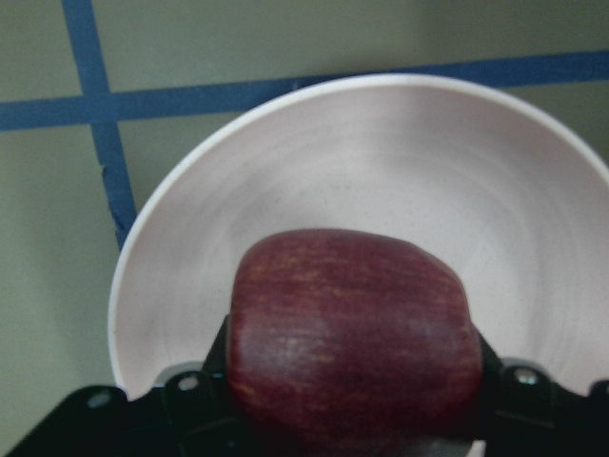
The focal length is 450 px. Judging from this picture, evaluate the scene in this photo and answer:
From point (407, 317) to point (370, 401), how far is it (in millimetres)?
22

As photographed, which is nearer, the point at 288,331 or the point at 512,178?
the point at 288,331

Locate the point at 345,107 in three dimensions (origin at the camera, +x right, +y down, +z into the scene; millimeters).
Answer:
(11, -38, 143)

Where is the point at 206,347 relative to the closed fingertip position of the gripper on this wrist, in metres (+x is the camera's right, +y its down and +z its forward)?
(-0.055, 0.012, 0.025)

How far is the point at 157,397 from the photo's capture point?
10.0cm

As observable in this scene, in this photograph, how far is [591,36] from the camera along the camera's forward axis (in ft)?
0.506

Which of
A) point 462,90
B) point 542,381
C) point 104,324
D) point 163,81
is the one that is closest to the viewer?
point 542,381

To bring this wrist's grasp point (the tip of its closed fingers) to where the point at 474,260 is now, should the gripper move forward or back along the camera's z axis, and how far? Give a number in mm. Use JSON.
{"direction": "forward", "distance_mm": 19}

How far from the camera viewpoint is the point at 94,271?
0.182 metres

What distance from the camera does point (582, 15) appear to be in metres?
0.152

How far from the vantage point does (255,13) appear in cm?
15.0

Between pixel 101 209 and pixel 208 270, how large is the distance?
48 mm

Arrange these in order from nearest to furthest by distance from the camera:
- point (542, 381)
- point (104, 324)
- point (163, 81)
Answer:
1. point (542, 381)
2. point (163, 81)
3. point (104, 324)

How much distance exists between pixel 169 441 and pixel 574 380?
0.560 ft

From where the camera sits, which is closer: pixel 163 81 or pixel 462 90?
pixel 462 90

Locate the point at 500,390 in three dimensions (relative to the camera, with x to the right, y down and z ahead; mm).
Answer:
(44, 38, 103)

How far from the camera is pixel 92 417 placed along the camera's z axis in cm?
9.3

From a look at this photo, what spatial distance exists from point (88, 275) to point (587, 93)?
204 mm

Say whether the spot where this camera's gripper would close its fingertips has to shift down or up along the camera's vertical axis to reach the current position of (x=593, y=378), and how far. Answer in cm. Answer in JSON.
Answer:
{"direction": "down", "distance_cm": 2.3}

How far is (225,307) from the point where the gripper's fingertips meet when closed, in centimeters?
5.2

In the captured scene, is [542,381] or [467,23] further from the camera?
[467,23]

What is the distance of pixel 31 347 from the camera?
194mm

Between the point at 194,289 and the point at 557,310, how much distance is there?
146 mm

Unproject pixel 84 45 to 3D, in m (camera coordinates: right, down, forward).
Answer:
(-0.078, -0.062, 0.153)

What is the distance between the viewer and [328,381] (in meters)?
0.104

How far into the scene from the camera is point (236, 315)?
114 millimetres

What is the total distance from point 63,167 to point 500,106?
0.507 feet
